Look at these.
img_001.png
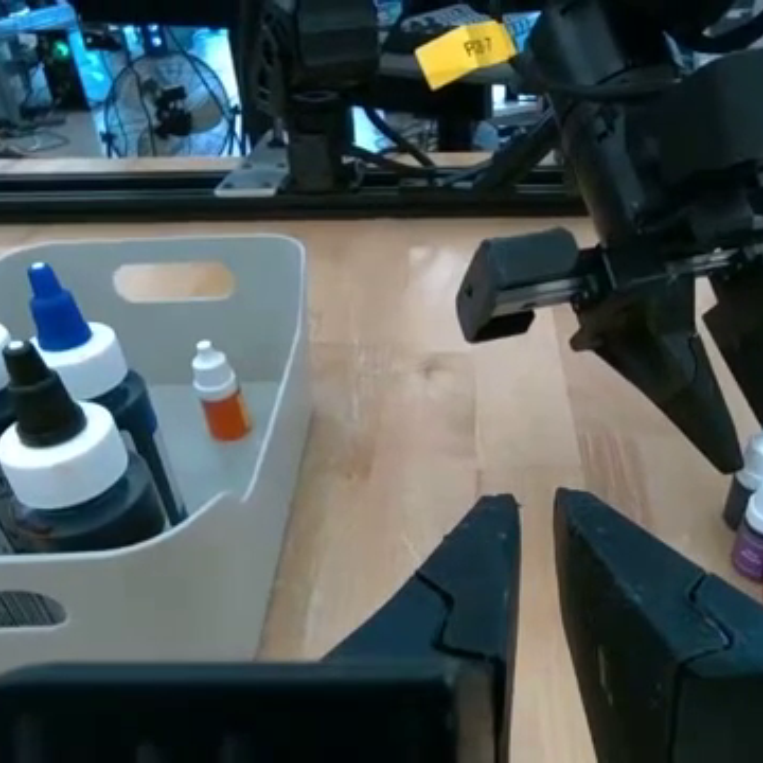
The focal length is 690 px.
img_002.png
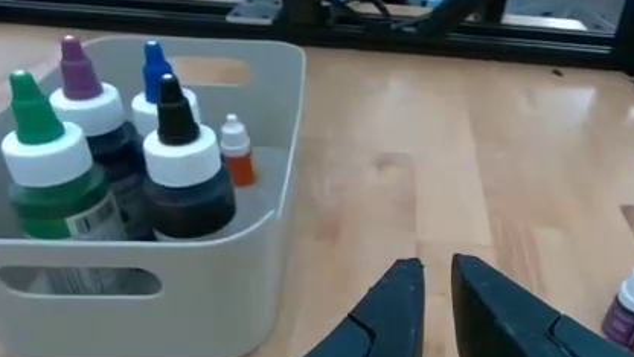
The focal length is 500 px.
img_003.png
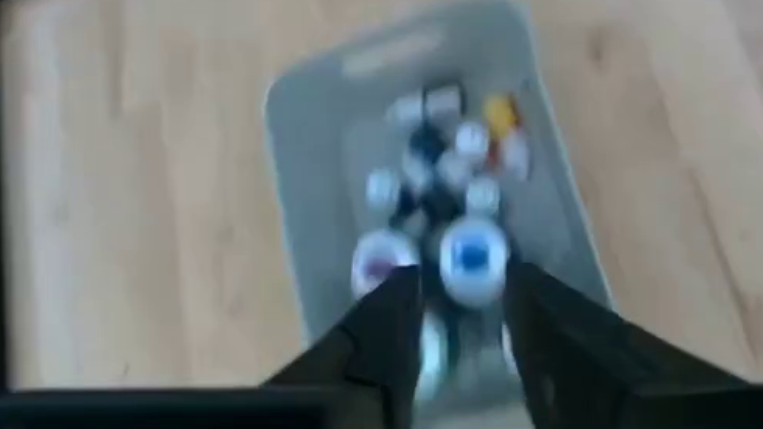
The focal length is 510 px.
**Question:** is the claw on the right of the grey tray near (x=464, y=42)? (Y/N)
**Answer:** N.

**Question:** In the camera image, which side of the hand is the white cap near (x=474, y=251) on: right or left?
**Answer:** Right.

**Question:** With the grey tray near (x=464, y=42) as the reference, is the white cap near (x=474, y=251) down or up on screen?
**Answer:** Down.

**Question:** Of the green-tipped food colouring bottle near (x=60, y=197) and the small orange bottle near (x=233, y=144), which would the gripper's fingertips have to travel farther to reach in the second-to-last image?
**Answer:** The small orange bottle.

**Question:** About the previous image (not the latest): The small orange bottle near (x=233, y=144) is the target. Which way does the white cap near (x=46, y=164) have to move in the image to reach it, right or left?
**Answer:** Right.

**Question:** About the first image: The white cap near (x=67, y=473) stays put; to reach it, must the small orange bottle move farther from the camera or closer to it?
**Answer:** Closer.

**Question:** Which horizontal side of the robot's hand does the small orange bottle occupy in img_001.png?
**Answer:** Left.

